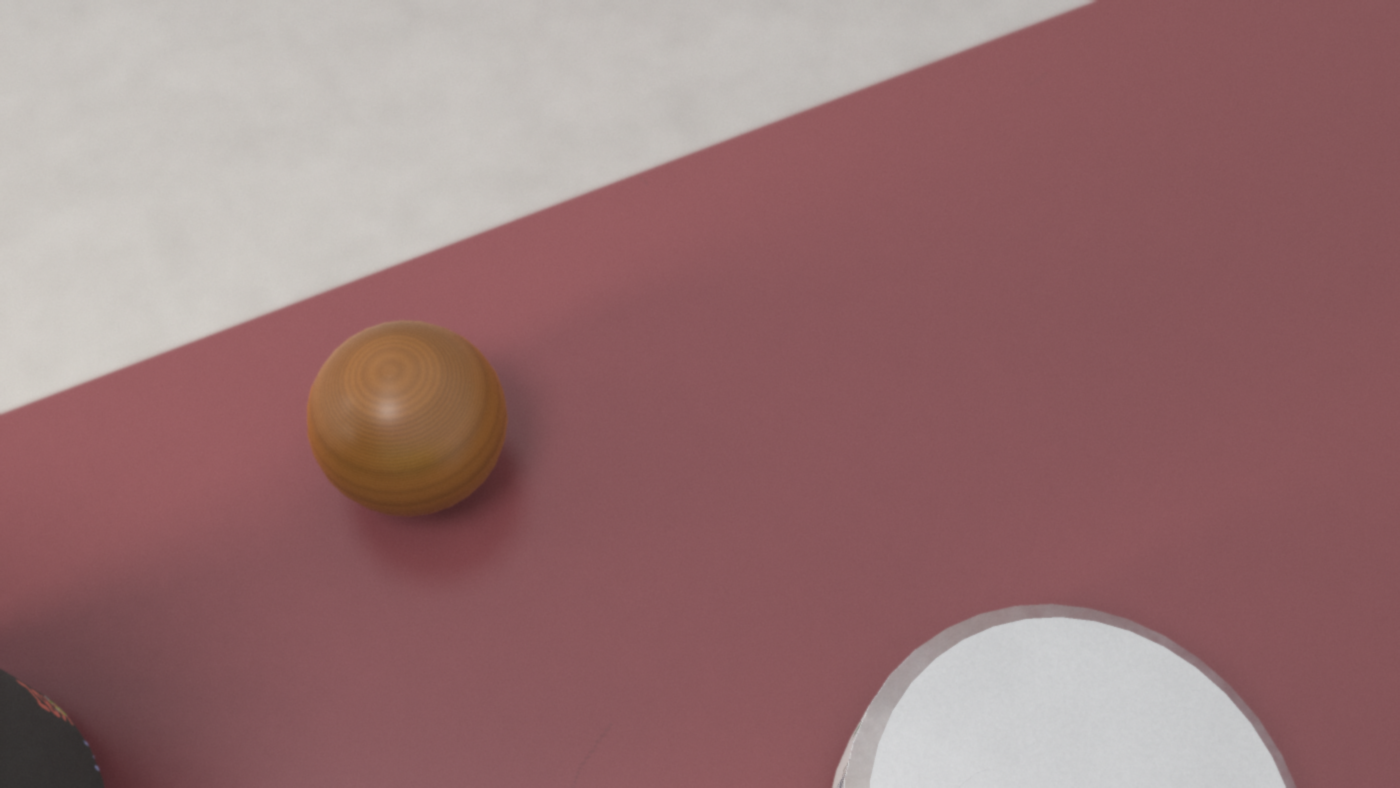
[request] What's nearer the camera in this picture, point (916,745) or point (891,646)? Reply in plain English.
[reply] I'd say point (916,745).
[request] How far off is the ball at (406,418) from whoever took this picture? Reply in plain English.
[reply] It's about 0.25 meters away.
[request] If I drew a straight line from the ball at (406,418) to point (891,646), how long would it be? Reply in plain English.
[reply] I get 0.11 meters.
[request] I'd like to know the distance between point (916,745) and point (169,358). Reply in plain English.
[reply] 0.20 meters or so.
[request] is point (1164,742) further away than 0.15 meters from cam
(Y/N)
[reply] Y
